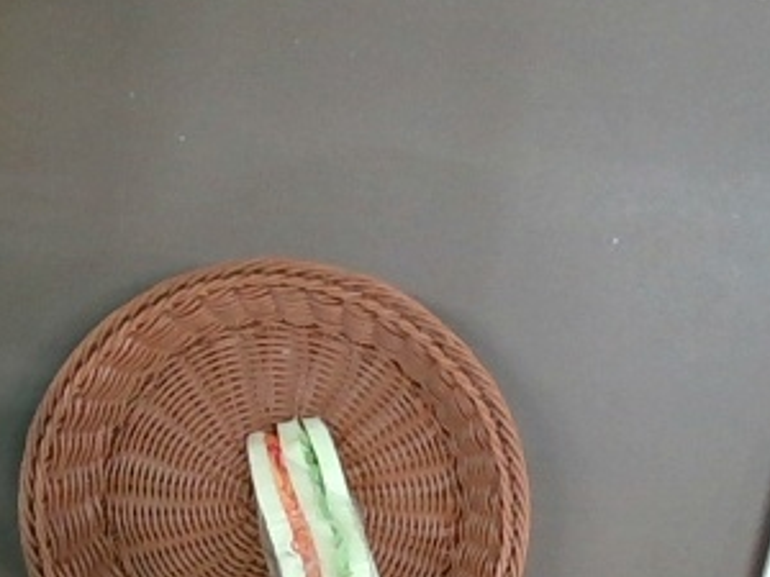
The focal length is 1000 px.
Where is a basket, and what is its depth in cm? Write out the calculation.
Position in the image: (132, 498)
Endpoints: (19, 507), (530, 507)
Size in pixels = 530 − 19 = 511 px
Physical size ≈ 29.1 cm
Distance = focal length × physical size ÷ size in pixels = 1000 × 29.1 ÷ 511 = 56.9 cm
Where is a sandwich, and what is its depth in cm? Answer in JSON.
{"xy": [316, 547], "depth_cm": 53.5}
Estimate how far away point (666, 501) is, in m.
0.63
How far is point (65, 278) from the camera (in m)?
0.60
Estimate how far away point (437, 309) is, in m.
0.61
